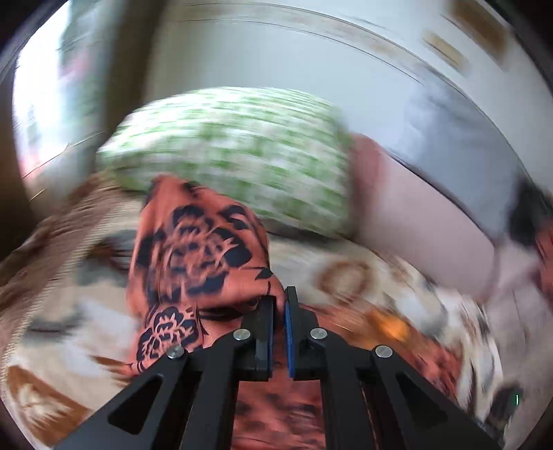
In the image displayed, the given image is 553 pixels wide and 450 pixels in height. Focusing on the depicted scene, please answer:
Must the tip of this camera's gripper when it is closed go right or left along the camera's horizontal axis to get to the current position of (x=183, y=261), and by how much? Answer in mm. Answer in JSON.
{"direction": "left", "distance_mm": 57}

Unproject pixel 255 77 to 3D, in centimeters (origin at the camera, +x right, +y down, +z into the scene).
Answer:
(-7.0, -56.1, 59.0)

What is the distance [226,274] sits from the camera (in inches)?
4.37

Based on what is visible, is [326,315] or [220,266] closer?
[220,266]

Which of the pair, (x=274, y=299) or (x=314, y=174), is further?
(x=314, y=174)

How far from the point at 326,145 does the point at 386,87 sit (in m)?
0.453

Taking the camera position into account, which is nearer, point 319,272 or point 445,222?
point 319,272

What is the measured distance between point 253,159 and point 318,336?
294 millimetres

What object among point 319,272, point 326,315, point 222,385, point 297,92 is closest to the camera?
point 222,385

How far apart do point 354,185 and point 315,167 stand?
190mm

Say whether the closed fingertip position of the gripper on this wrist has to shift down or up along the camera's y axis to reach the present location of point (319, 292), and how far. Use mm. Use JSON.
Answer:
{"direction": "down", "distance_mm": 56}

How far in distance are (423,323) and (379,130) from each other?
1.976 feet

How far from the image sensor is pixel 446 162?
1.519 feet

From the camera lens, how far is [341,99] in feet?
1.874

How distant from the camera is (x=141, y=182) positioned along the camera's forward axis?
0.968 ft

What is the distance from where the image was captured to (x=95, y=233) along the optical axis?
0.796ft

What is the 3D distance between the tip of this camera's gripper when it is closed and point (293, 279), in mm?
203

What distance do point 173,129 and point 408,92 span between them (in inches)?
28.12

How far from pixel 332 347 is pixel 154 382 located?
6.3cm

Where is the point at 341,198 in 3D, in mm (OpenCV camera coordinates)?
(114, -67, 349)

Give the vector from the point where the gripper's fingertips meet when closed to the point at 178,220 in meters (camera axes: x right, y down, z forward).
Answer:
(-0.066, -0.046, 0.002)

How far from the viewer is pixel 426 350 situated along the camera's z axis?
28.8 centimetres

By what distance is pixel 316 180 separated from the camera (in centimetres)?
33.5

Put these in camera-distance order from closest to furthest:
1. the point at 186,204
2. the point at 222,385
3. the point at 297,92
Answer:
the point at 222,385, the point at 186,204, the point at 297,92

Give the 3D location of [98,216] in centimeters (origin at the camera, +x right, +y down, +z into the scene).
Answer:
(-30.2, -3.4, 26.4)

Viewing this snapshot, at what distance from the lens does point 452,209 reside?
0.487m

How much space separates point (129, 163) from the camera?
0.271 metres
